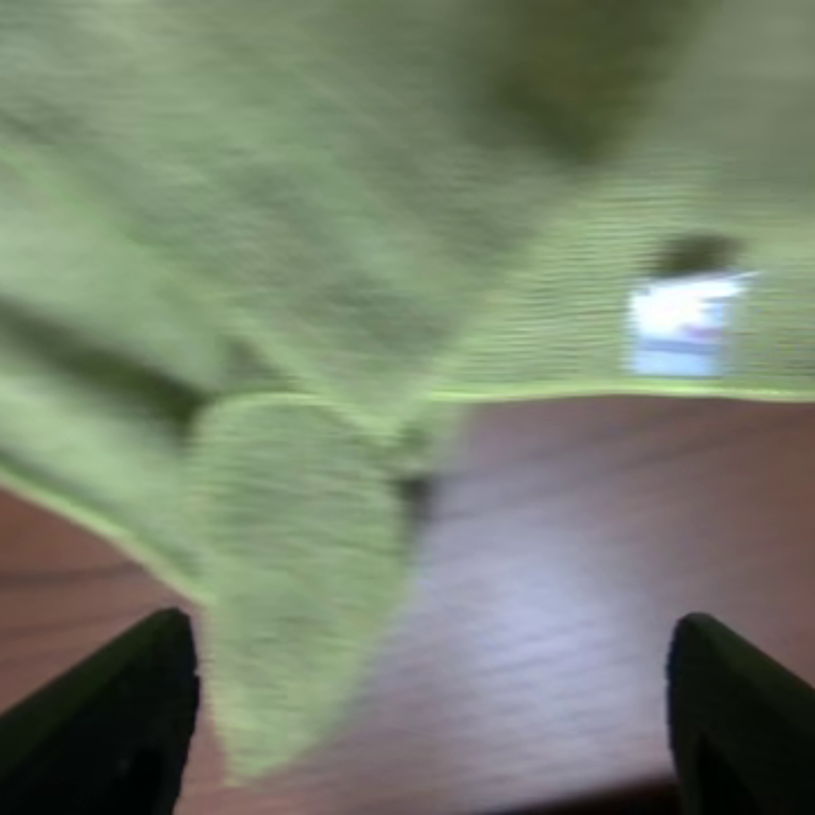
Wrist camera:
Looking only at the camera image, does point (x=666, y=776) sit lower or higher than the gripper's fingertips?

lower

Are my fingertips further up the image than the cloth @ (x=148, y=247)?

no

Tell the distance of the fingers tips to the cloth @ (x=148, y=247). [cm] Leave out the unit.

17

